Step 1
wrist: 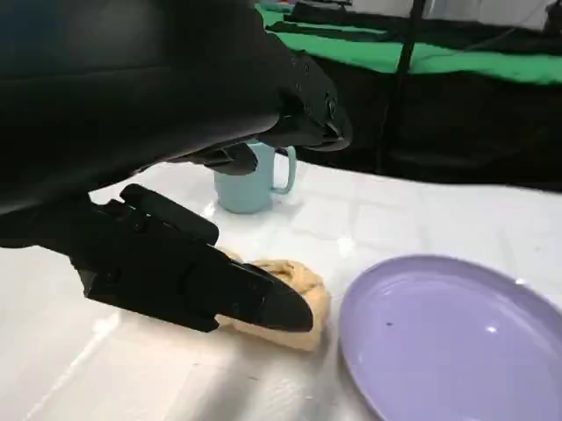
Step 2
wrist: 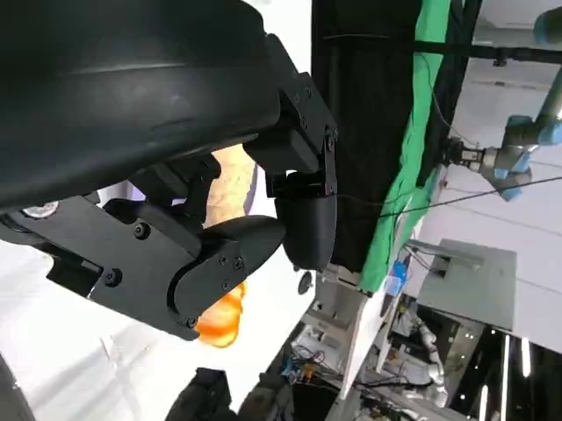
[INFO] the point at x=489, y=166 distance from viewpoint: 49 inches.
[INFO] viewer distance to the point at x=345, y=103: 37 inches.
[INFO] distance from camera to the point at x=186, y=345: 18 inches.
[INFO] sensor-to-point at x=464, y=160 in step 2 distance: 53 inches.
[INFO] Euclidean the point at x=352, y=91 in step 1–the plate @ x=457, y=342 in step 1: 28 inches.
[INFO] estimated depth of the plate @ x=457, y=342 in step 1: 11 inches.
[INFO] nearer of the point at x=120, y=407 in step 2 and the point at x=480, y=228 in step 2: The point at x=120, y=407 in step 2.
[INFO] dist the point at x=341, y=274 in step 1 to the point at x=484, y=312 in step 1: 5 inches.
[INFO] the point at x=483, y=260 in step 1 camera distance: 15 inches.
